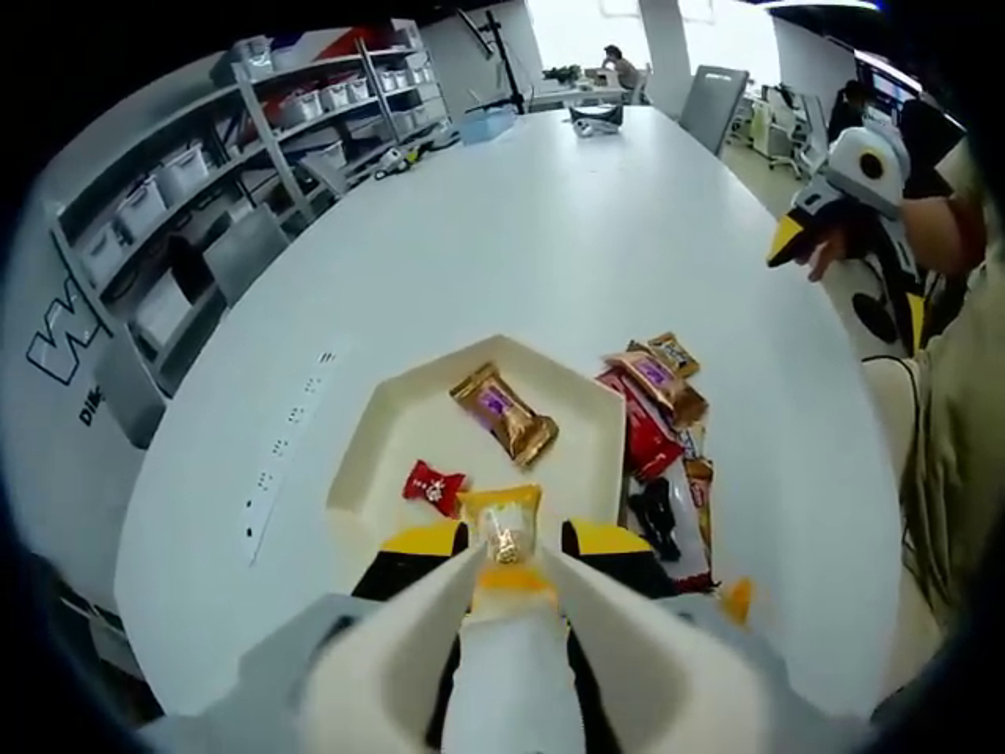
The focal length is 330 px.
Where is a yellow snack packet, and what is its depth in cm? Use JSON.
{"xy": [500, 523], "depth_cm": 17.5}
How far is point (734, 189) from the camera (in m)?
0.421
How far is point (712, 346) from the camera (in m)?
0.245
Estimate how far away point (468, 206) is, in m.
0.540
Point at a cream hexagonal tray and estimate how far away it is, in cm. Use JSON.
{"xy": [377, 456], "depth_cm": 24.2}
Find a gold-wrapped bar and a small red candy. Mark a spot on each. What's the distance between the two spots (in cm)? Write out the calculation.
Gold-wrapped bar: pixel (503, 415), depth: about 22.7 cm
Small red candy: pixel (429, 487), depth: about 21.0 cm
Offset in the image plane: about 6.9 cm
Depth offset = 22.7 - 21.0 = 1.7 cm
Distance = sqrt(offset in the image plane^2 + depth offset^2) = sqrt(6.9^2 + 1.7^2) = 7.1 cm
